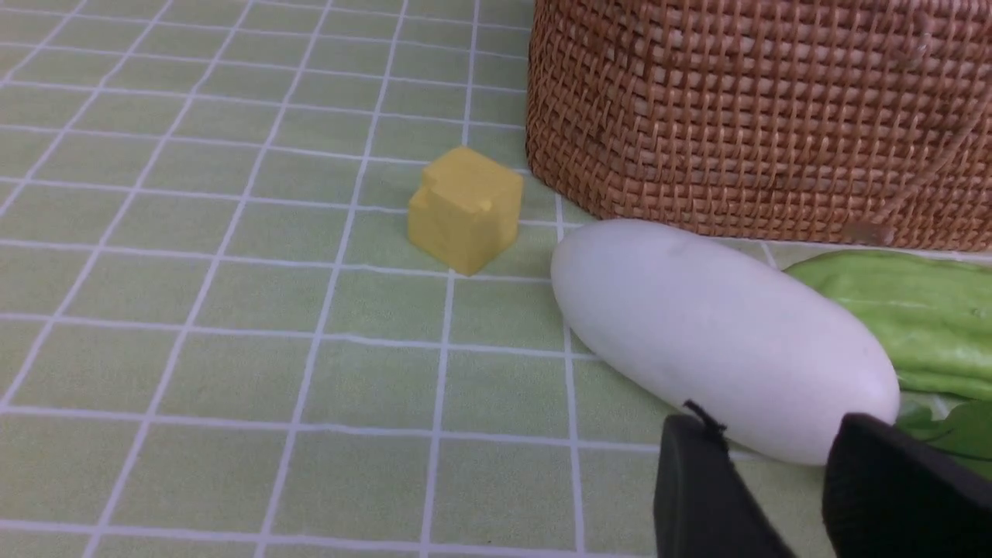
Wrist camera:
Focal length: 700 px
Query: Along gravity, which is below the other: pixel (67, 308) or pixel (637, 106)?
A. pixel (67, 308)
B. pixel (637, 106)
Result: A
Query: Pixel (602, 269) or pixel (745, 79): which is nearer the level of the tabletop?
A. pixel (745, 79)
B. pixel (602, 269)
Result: B
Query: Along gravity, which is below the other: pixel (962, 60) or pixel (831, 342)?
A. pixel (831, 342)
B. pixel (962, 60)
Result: A
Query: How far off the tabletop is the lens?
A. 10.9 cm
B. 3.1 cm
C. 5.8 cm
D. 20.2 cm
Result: D
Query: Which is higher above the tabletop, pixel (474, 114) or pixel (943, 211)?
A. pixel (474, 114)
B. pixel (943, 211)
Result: B
